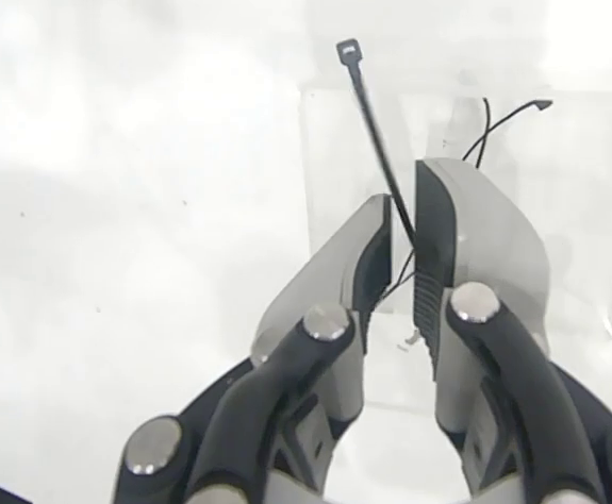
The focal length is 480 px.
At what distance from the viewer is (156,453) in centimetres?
7.8

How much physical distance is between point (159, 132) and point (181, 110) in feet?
0.04

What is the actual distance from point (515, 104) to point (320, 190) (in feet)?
0.23

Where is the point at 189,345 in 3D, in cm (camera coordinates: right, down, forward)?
(-4.5, 3.7, 21.8)

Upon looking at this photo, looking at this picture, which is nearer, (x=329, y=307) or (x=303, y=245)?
(x=329, y=307)

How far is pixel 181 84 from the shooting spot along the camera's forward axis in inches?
6.42

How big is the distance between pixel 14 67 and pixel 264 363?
0.16 metres

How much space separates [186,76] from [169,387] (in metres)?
0.14

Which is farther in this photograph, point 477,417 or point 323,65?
point 323,65

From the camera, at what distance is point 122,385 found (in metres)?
0.24

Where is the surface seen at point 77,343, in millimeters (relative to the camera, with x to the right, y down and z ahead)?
(-97, 38, 243)

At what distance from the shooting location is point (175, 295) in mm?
208

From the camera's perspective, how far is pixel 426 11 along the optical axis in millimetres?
122

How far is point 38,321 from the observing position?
245 millimetres

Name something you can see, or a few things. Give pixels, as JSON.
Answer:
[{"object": "zip tie", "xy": [377, 134]}]

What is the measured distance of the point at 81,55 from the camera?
17.3 centimetres

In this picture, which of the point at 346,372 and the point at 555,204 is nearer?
the point at 346,372

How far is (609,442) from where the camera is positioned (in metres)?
0.07
